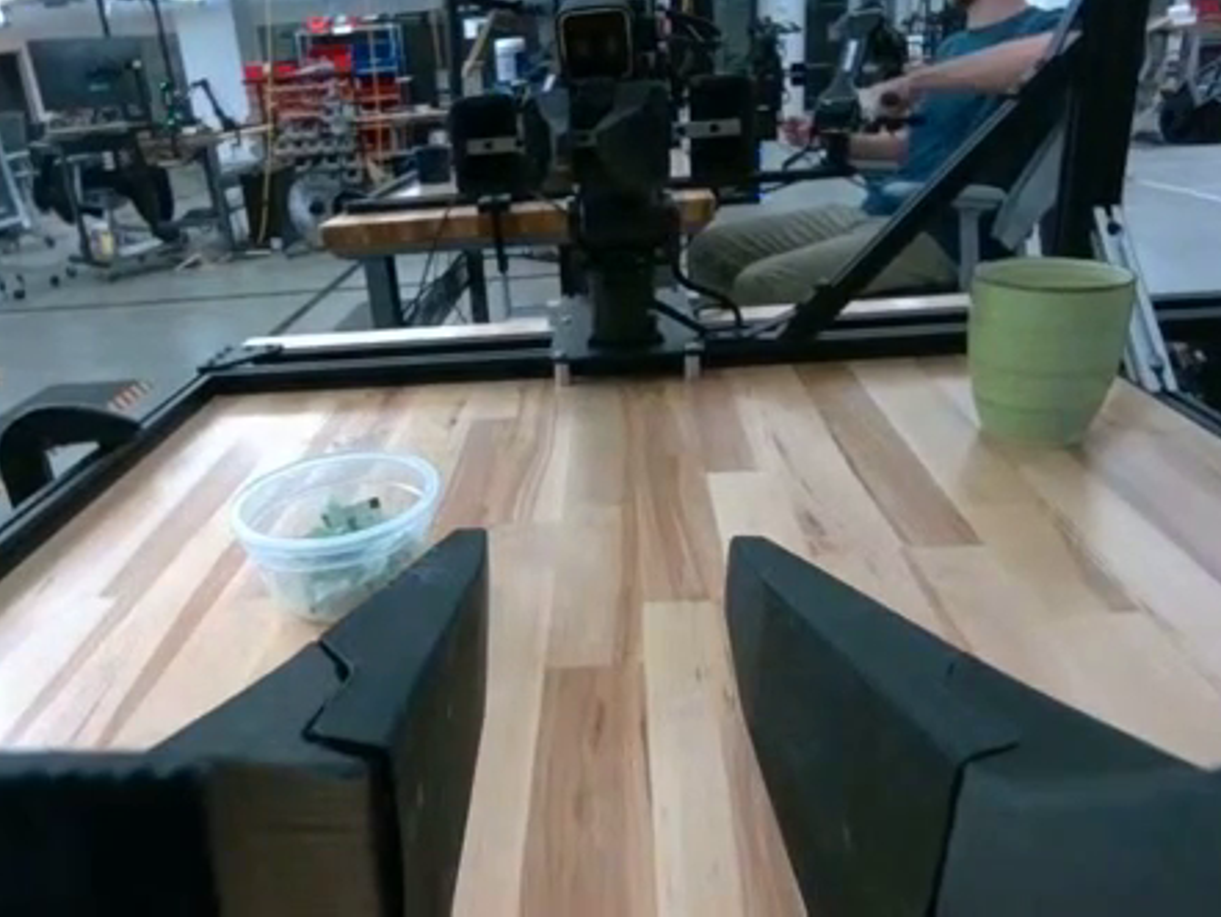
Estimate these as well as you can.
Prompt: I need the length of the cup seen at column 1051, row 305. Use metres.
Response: 0.118 m

